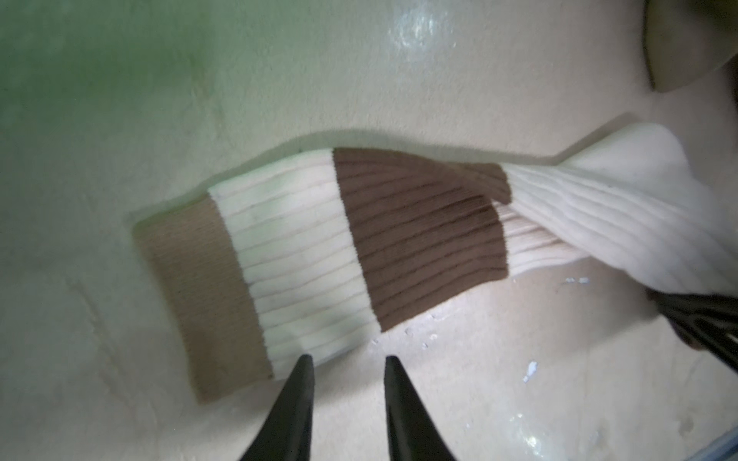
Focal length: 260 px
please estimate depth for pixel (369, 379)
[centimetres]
11.1 cm
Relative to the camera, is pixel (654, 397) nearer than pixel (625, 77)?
no
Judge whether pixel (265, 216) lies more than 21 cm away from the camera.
no
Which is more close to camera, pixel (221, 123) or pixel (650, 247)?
pixel (221, 123)
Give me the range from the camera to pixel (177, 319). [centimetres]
9.3 cm
